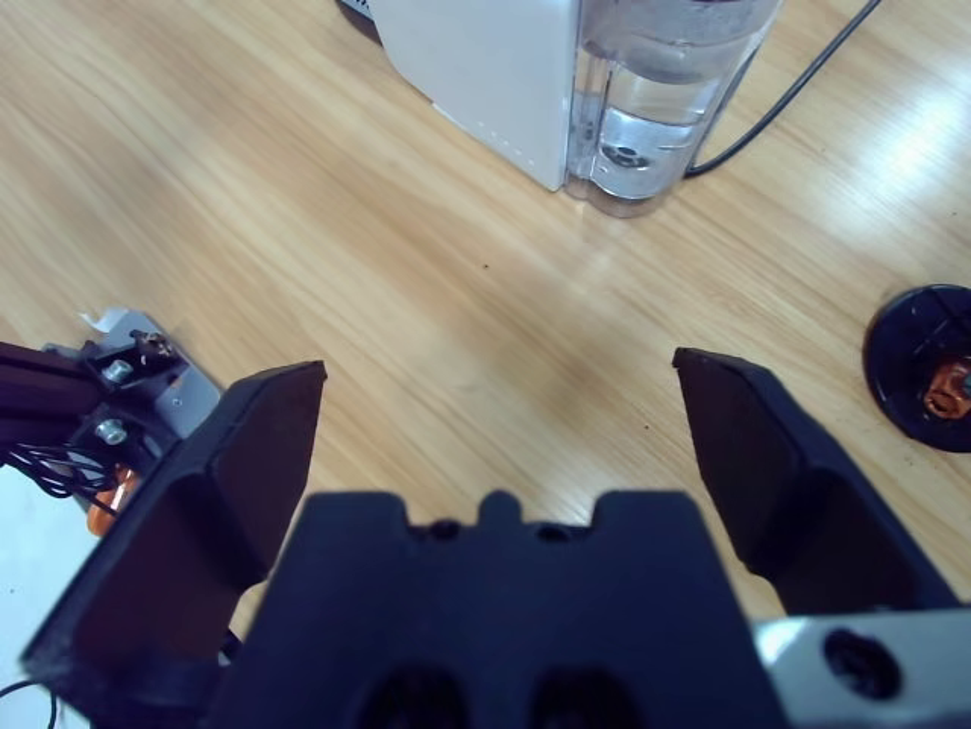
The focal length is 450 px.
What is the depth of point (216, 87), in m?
0.378
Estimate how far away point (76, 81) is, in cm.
39.6
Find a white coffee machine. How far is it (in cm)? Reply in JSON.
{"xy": [486, 61], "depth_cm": 26.3}
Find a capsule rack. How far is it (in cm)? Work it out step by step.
Location: (930, 366)
Endpoints: (916, 287), (916, 439)
Apparent span = 439 − 287 = 152 px
Physical span ≈ 10.1 cm
Distance = focal length × physical span ÷ apparent span = 450 × 10.1 ÷ 152 = 29.9 cm
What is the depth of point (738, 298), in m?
0.311
